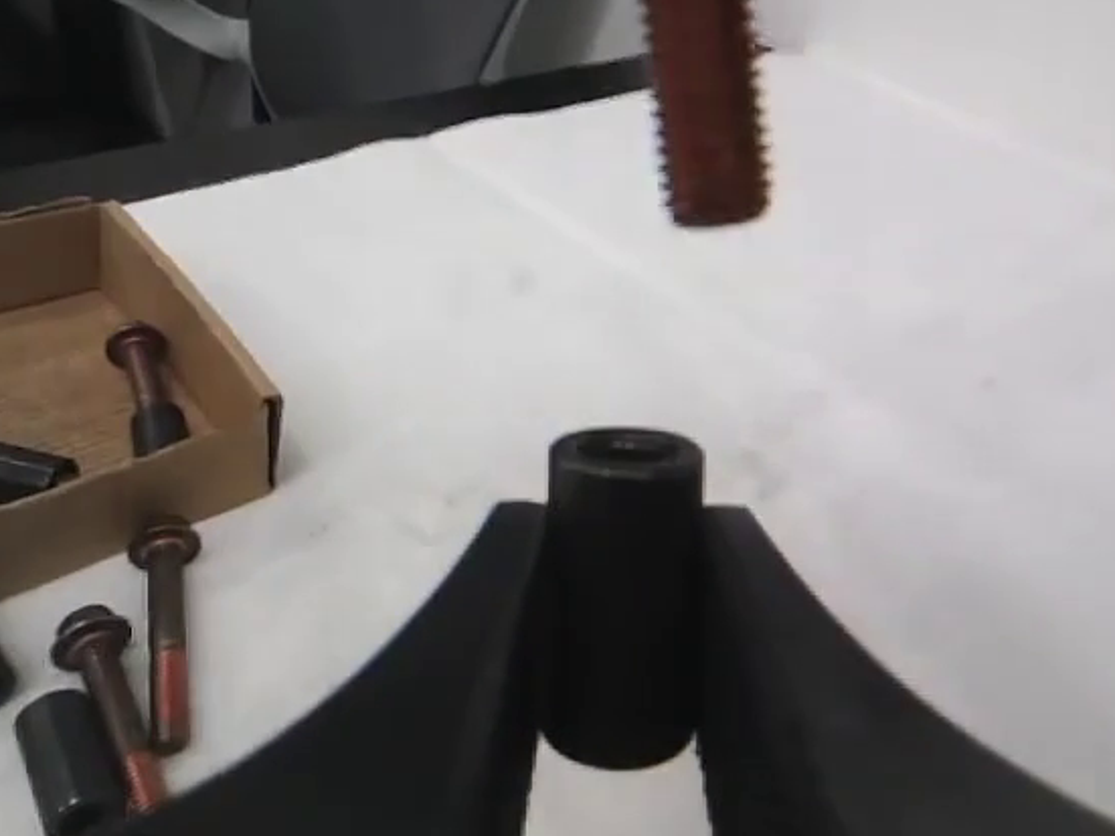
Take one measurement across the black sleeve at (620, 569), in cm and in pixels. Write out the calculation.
Actual size ~ 3.6 cm
Endpoints: (620, 428), (620, 770)
Size in the image = 770 - 428 = 342 px
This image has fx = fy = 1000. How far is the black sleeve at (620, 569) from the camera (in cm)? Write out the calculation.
Distance = focal length * actual size / size in the image = 1000 * 3.6 / 342 = 10.5 cm
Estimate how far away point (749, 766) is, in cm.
8.3
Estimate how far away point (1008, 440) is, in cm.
43.2
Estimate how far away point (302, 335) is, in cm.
42.4
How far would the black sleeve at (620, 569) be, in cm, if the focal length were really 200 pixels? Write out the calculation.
Distance = focal length * actual size / size in the image = 200 * 3.6 / 342 = 2.1 cm
